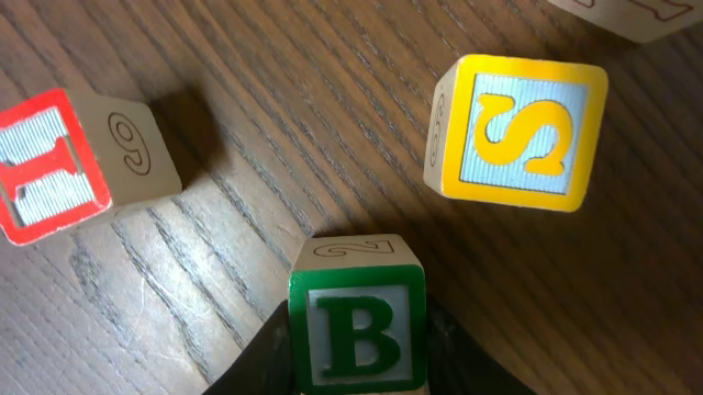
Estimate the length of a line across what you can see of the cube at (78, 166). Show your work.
Real size ~ 3.0 cm
Edge pixels: (55, 89), (94, 217)
Size in the image = sqrt((94 - 55)**2 + (217 - 89)**2) = 134 px
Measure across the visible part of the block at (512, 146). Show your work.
Real size ~ 2.9 cm
Edge pixels: (506, 203), (523, 59)
Size in the image = sqrt((523 - 506)**2 + (203 - 59)**2) = 145 px
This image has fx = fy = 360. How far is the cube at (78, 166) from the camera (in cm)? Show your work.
Depth = focal length * real size / size in the image = 360 * 3.0 / 134 = 8.1 cm
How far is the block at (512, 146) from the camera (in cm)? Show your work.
Depth = focal length * real size / size in the image = 360 * 2.9 / 145 = 7.2 cm
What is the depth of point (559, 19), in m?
0.095
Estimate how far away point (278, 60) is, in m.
0.104
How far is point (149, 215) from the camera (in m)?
0.113
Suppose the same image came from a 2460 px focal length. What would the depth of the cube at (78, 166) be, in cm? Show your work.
Depth = focal length * real size / size in the image = 2460 * 3.0 / 134 = 55.1 cm
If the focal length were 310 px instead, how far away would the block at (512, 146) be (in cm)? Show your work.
Depth = focal length * real size / size in the image = 310 * 2.9 / 145 = 6.2 cm
